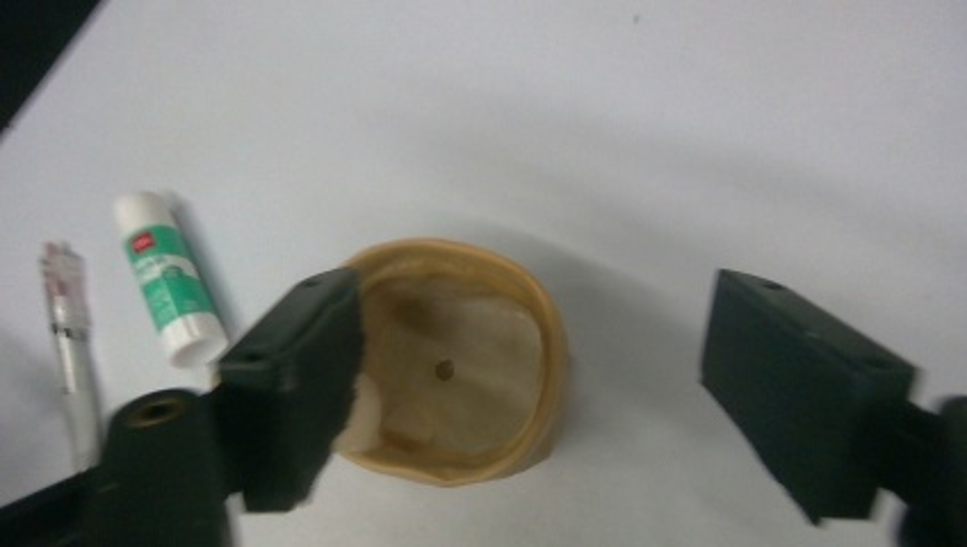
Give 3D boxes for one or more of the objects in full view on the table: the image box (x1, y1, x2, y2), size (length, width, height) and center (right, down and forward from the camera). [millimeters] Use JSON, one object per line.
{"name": "green white glue stick", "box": [114, 191, 228, 369], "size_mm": [96, 26, 25], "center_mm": [-152, 0, 243]}

